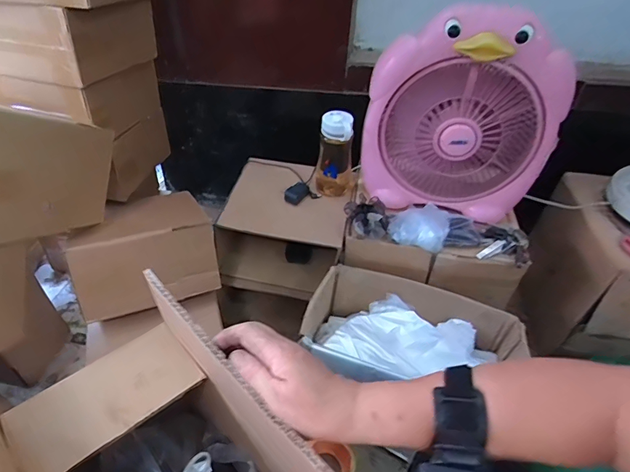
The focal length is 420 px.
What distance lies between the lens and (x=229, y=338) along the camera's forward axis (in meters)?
0.365

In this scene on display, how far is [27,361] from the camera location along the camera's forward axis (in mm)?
791

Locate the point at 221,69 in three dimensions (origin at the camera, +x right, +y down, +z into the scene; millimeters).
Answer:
(-312, -553, 1372)

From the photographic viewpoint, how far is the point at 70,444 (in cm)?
37.6

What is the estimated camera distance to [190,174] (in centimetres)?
117.1

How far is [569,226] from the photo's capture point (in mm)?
915

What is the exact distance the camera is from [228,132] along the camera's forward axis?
1070 mm

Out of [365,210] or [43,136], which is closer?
[43,136]

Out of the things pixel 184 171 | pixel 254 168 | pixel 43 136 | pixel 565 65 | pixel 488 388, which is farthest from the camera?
pixel 184 171

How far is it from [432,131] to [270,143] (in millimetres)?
450

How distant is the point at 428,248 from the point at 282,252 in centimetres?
32.2

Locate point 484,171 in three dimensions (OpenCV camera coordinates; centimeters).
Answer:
(33.0, -12.6, 85.5)

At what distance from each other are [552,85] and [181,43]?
75.6 centimetres

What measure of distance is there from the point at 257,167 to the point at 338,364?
0.471 metres

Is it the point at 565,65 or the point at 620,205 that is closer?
the point at 565,65

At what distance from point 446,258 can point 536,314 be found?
1.208 ft

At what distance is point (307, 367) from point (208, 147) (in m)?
0.878

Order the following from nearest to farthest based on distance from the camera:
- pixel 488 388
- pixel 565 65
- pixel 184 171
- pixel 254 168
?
pixel 488 388
pixel 565 65
pixel 254 168
pixel 184 171

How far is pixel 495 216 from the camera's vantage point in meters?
0.839

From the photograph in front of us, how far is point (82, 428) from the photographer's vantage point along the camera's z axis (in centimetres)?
38.9

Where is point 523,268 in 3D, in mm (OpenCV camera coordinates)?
(354, 55, 749)

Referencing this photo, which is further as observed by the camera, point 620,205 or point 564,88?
point 620,205

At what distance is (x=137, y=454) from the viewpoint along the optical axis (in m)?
0.457
